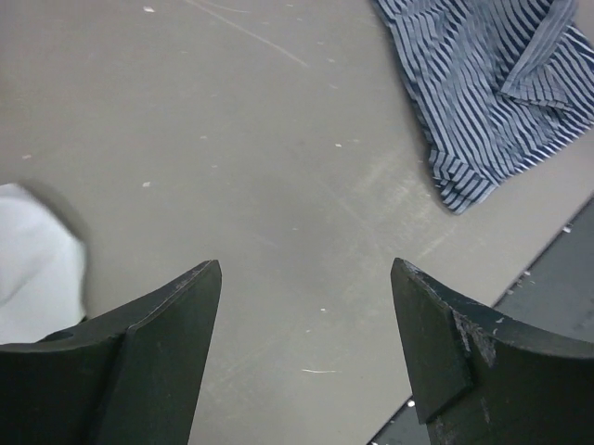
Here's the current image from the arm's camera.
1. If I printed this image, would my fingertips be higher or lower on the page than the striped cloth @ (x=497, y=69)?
Lower.
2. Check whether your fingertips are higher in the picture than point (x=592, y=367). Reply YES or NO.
YES.
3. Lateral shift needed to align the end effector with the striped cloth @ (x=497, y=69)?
Right 170 mm.
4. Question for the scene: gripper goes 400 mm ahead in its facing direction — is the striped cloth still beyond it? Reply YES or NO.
NO.
